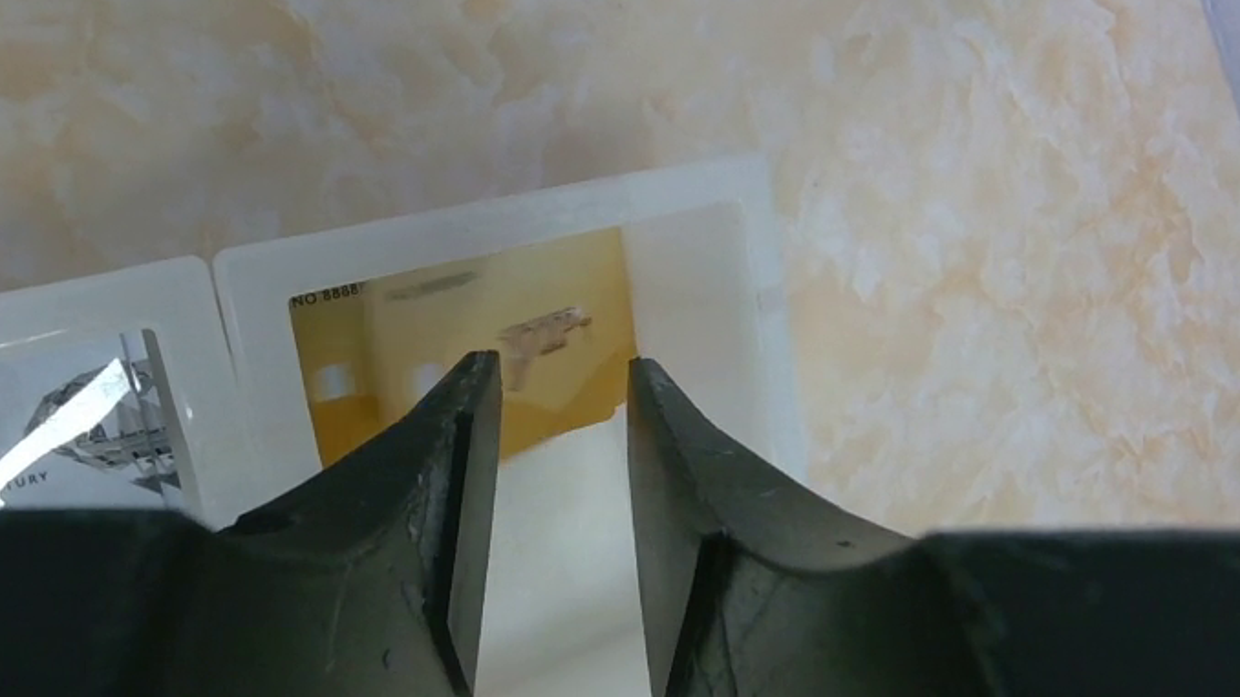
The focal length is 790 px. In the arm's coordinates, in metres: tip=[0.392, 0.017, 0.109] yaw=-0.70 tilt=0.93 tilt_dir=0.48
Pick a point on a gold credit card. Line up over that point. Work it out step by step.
Gold credit card: at (531, 302)
Where the gripper would land: (449, 343)
Error right in the image ≈ 0.021 m
Error up in the image ≈ 0.010 m
Image right, in the arm's axes = (cos(yaw), sin(yaw)) = (cos(-0.70), sin(-0.70)) = (0.765, -0.644)
Image up, in the arm's axes = (-sin(yaw), cos(yaw)) = (0.644, 0.765)
Move = error right · image right + error up · image up = 0.021 · (0.765, -0.644) + 0.010 · (0.644, 0.765) = (0.023, -0.006) m
Target = tip + move = (0.392, 0.017) + (0.023, -0.006) = (0.415, 0.011) m
Length of the move = √(0.023² + (-0.006)²) = 0.024 m
Already lined up (within 0.02 m)? 0.024 ≥ 0.02, so no
